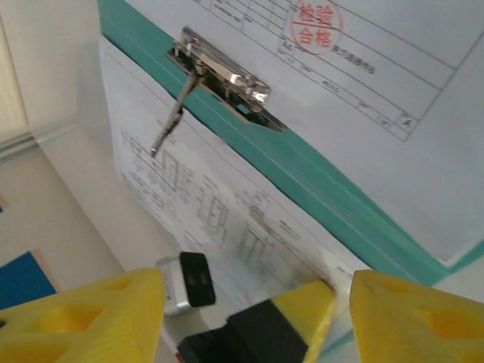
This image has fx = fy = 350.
Viewing this image upside down (turned, not mirrored), which side of the open folder at (325, 176) is the files at (414, 125) on, left or right? -> left
After rotating the image 180 degrees, does the open folder at (325, 176) appear to the left of the metal clip at (223, 81)? -> yes
Does moving the metal clip at (223, 81) rightward, as the camera sees it, eat into the gap between it and the files at (414, 125)? -> yes
A time-of-flight sensor at the camera times light round trips. Which gives the longer round trip: the files at (414, 125) or the metal clip at (223, 81)? -> the metal clip
